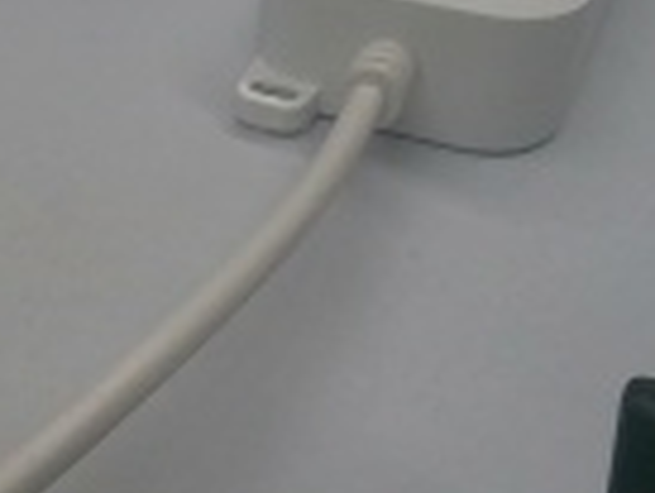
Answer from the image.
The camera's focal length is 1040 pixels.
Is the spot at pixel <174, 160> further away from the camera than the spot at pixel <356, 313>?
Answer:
yes
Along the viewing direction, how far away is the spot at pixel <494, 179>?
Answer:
roughly 0.22 m
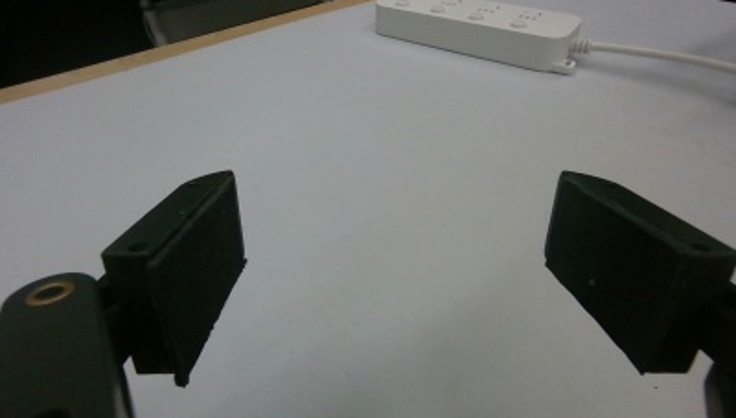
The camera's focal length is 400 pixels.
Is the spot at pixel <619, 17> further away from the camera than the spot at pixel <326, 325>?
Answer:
yes
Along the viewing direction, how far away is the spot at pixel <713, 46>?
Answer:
roughly 0.39 m
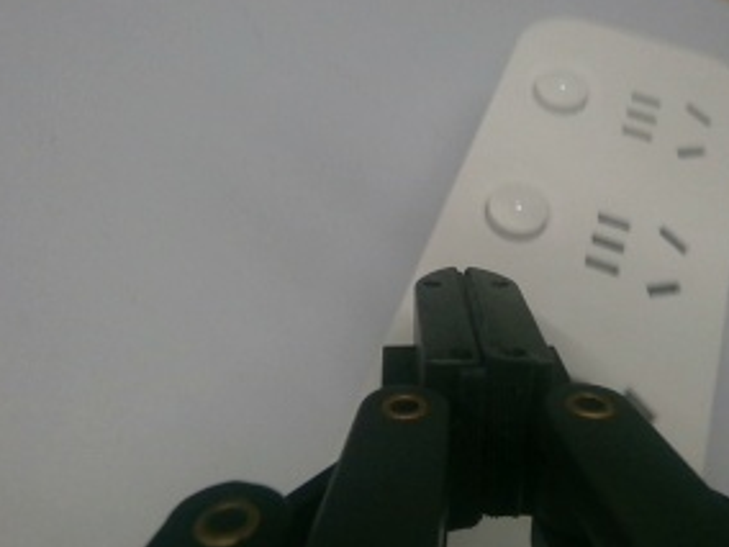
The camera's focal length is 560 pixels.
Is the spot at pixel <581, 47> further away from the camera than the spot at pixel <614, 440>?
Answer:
yes
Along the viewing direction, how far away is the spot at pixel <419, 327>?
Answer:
roughly 0.09 m
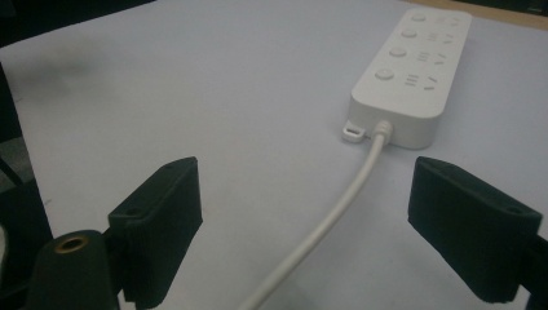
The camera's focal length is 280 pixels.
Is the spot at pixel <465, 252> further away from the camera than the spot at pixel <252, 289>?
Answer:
no
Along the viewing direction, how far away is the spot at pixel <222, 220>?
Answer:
roughly 0.19 m
